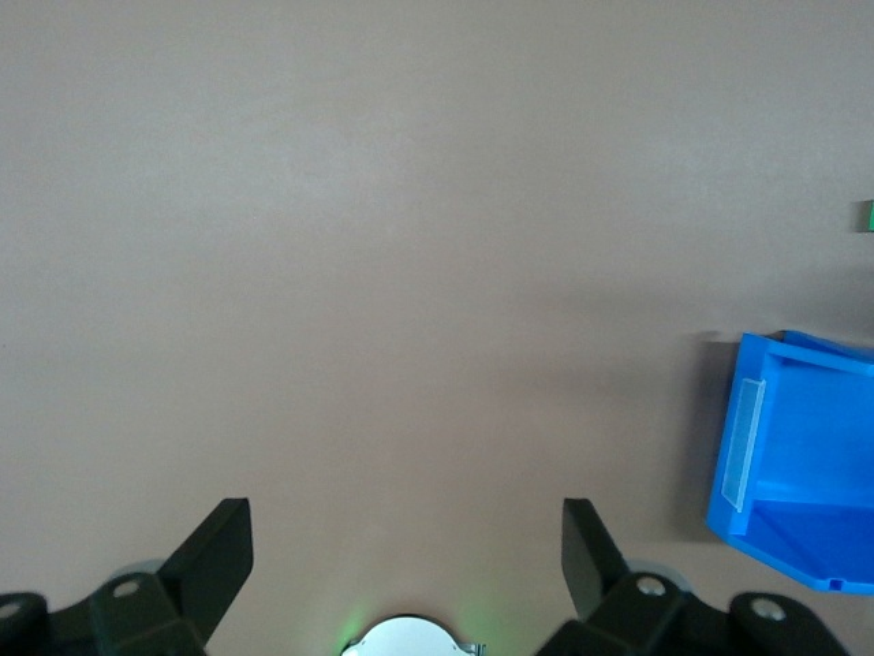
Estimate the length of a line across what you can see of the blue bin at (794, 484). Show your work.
True span ≈ 26.8 cm
Edges: (790, 332), (790, 576)
Apparent span = 576 - 332 = 244 px
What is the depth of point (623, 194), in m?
0.602
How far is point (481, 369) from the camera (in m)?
0.651
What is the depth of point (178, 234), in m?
0.633
